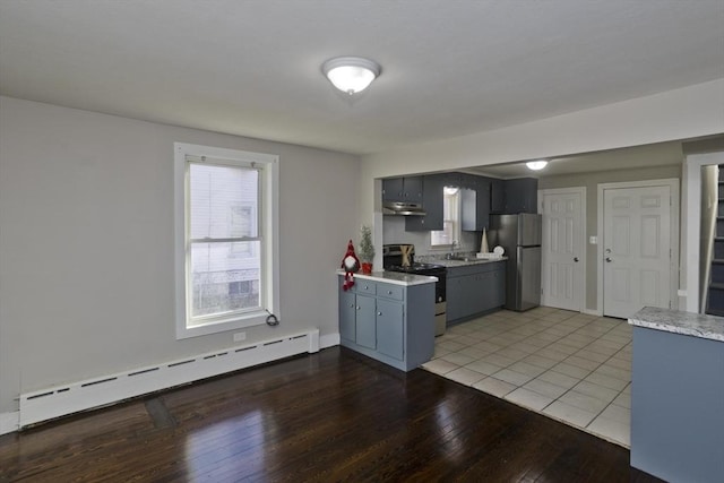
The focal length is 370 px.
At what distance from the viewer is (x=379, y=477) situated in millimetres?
2178

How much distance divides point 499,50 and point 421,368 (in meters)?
3.01

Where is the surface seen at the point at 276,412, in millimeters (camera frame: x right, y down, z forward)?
(-681, 1363, 2949)

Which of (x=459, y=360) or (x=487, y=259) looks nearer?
(x=459, y=360)

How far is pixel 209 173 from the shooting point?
12.1 ft

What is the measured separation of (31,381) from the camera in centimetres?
280

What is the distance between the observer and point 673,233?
206 inches

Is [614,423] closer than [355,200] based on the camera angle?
Yes

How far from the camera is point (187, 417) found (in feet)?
9.39

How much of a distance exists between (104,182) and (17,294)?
3.38 feet

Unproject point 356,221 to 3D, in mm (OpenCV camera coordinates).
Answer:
(-66, -265, 4805)

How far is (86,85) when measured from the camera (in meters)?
2.41

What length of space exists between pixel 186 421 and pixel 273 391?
74cm

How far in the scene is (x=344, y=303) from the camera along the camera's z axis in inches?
179

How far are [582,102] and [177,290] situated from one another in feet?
12.2

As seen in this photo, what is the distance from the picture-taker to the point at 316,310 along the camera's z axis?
4.45 meters

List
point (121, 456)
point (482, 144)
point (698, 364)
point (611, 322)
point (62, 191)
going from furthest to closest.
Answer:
point (611, 322) > point (482, 144) > point (62, 191) > point (121, 456) > point (698, 364)

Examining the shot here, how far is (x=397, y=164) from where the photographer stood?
168 inches

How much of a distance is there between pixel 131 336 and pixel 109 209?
3.65 feet

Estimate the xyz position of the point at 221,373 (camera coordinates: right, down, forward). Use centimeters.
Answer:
(-140, 132, 368)

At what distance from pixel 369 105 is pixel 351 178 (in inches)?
78.4

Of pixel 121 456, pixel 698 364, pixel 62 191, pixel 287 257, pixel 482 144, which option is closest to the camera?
pixel 698 364

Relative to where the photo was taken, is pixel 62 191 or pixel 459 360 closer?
pixel 62 191
